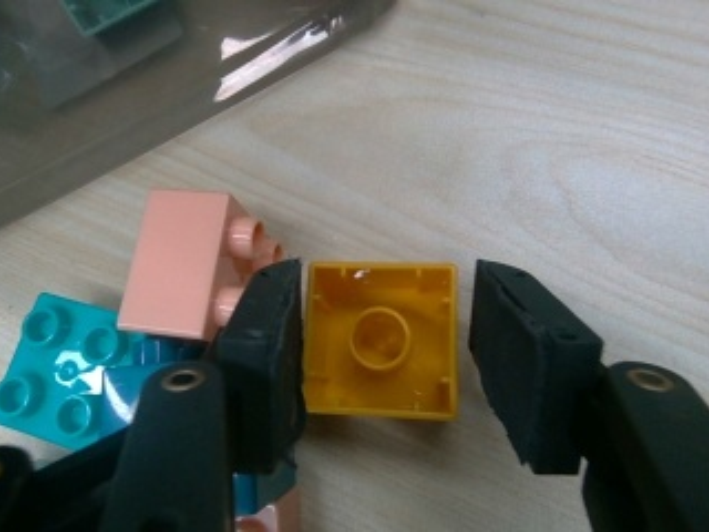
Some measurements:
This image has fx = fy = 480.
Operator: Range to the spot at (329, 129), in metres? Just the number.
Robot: 0.140
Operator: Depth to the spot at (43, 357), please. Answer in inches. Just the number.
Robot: 4.4
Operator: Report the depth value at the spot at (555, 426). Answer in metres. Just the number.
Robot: 0.073
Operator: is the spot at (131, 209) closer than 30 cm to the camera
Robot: Yes.
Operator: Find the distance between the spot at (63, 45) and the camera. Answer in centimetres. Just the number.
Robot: 15.9
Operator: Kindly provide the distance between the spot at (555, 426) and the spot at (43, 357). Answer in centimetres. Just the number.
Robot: 11.1
